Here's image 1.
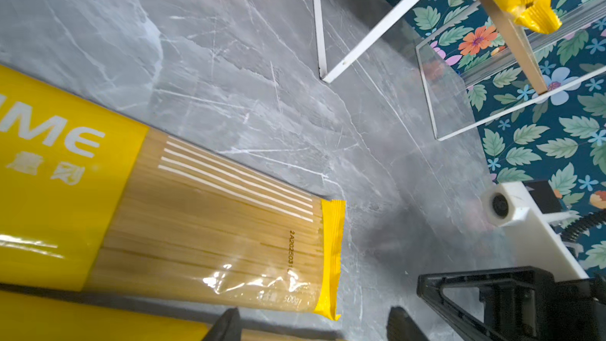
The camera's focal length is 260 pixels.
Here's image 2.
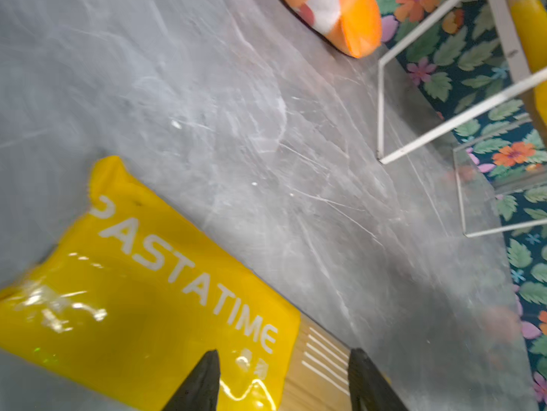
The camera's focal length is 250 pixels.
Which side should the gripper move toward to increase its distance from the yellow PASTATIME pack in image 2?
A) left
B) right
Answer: B)
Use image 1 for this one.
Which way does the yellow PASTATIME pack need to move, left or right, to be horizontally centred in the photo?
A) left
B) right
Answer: B)
